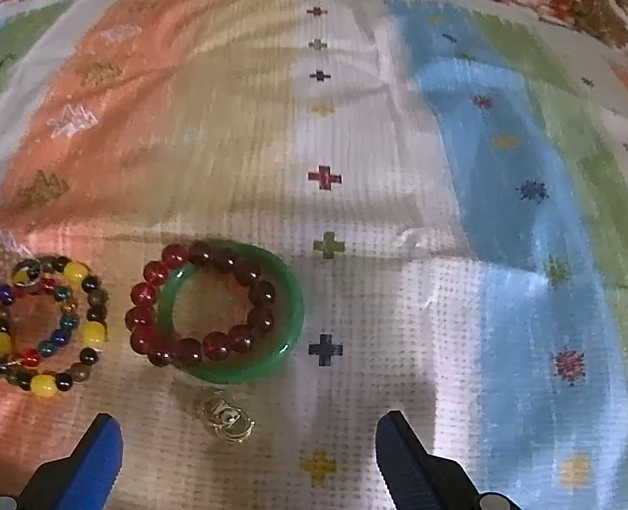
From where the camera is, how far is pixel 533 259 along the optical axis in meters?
0.232

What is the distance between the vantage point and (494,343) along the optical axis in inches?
8.10

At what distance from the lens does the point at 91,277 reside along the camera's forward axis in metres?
0.209

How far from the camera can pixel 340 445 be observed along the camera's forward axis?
172mm

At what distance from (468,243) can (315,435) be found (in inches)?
5.42

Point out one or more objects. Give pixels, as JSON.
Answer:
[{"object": "multicoloured bead bracelet", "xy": [42, 330]}, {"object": "green bangle", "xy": [282, 306]}, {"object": "small gold ring", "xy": [230, 417]}, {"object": "dark red bead bracelet", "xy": [202, 306]}]

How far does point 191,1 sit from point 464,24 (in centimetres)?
30.1

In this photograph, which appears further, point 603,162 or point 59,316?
point 603,162

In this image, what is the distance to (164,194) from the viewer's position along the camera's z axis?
23.7 centimetres

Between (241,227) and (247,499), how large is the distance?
0.445 feet

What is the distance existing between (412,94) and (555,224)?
0.148m

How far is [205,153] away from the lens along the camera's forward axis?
0.859 ft

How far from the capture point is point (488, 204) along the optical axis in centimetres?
25.7

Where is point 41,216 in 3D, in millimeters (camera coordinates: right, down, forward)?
(-165, -29, 225)

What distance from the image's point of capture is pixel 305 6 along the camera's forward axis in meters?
0.382

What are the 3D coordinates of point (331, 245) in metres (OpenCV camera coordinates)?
(0.009, -0.005, 0.224)

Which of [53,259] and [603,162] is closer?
[53,259]

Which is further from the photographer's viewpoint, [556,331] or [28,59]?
[28,59]
